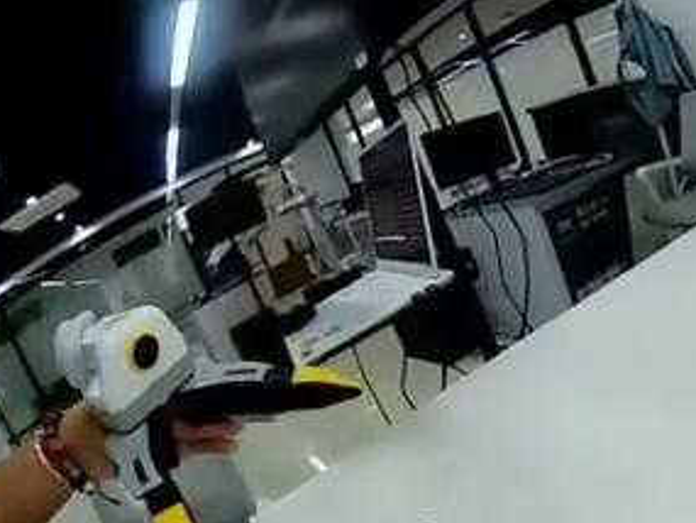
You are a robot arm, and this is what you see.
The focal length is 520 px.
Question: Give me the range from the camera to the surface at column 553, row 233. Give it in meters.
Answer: 2.122

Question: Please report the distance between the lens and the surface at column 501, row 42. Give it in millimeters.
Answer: 3985

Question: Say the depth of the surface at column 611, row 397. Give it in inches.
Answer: 18.2

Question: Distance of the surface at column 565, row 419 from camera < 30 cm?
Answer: No.

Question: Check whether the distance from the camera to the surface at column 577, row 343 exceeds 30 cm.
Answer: Yes.

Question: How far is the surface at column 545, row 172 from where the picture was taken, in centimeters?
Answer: 261.4

